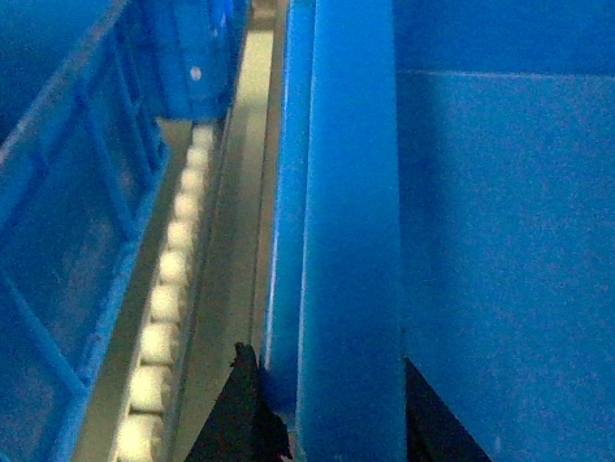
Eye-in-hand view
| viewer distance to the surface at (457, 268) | 25.6 centimetres. |
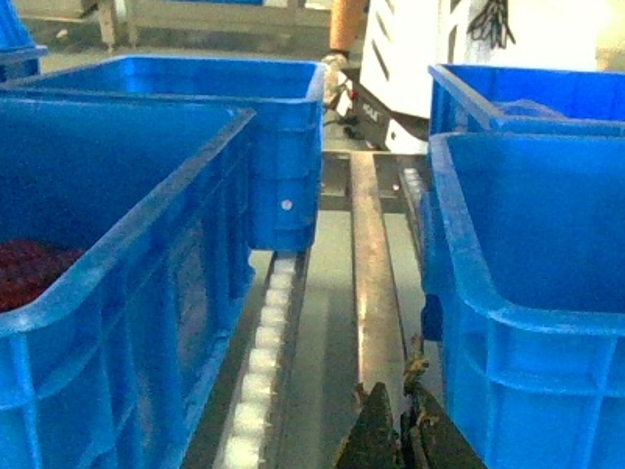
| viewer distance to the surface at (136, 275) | 30.0 centimetres. |
